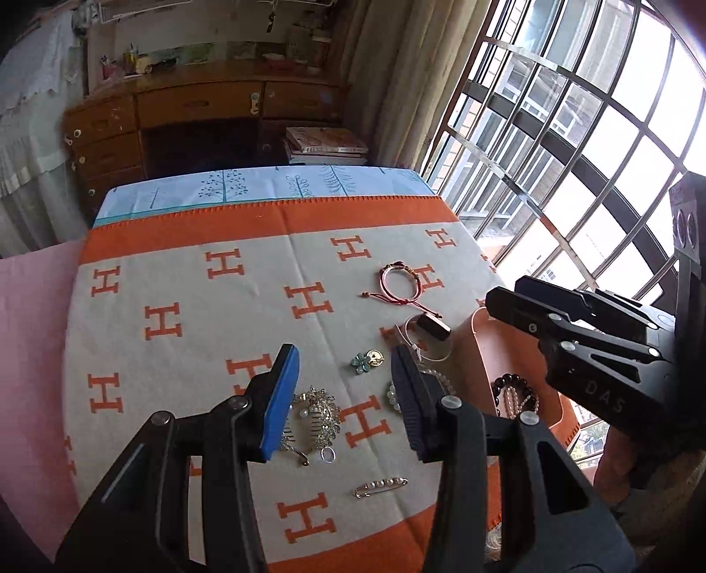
Operator: What is the range offset of the point at (137, 340) behind the point at (399, 495)? Tell me briefly.
Robot: 0.030 metres, approximately.
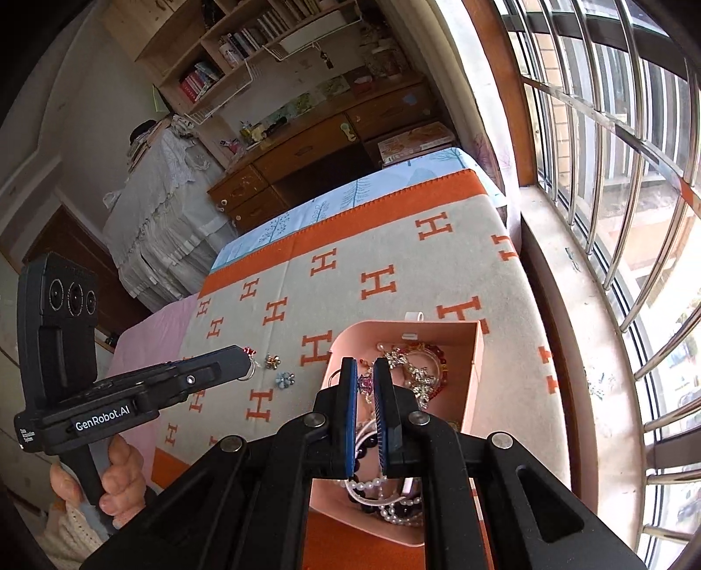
Operator: What is the range offset of the point at (279, 258) behind the point at (463, 210)? Tell me briefly.
Robot: 0.155 metres, approximately.
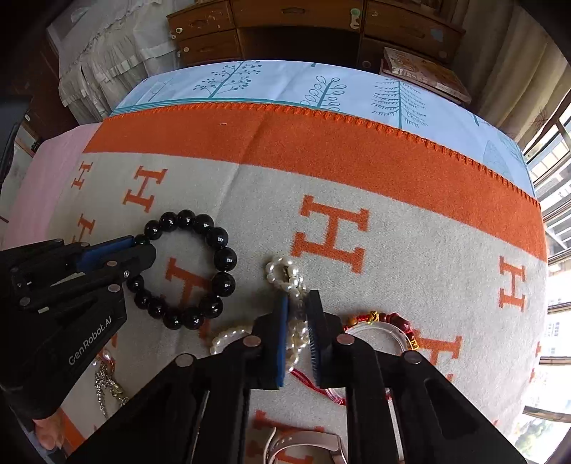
Operator: What is the range offset of the point at (120, 141) behind the point at (122, 209)? Tell me briefly.
Robot: 0.033 metres, approximately.
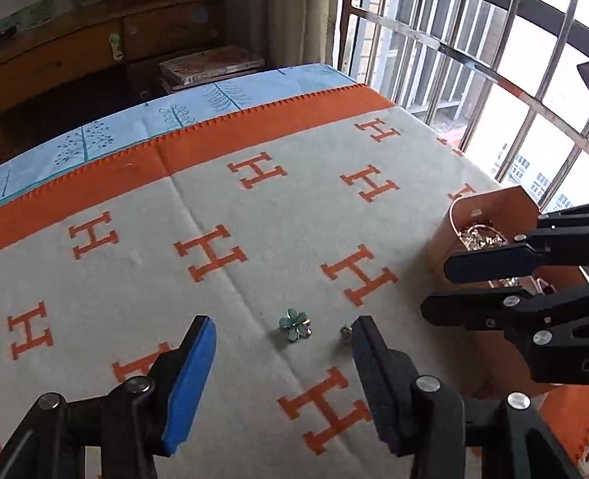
Operator: What is the range offset of the point at (464, 91) behind the point at (185, 357)? Tell me briefly.
Robot: 0.550 metres, approximately.
